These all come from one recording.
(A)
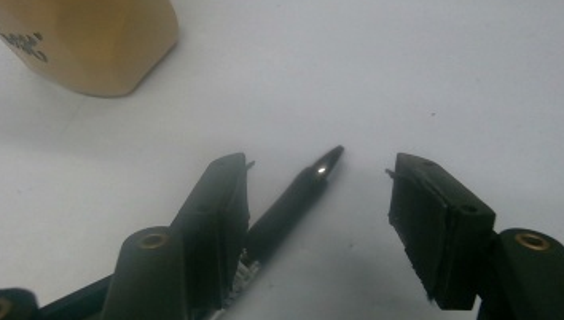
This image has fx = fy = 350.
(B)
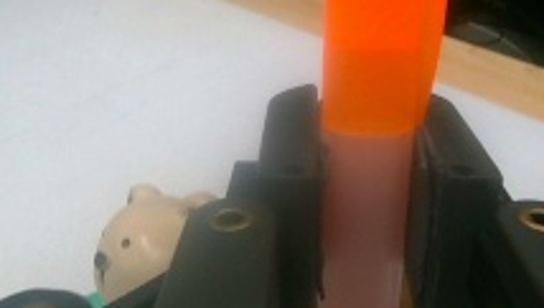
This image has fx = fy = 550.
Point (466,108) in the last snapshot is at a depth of 315 mm.
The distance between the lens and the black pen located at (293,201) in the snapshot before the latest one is 124 mm.
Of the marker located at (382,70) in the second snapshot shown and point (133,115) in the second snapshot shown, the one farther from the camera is point (133,115) in the second snapshot shown.
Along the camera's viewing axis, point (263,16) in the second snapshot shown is 425 mm out.
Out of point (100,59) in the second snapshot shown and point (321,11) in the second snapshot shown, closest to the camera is point (100,59) in the second snapshot shown.
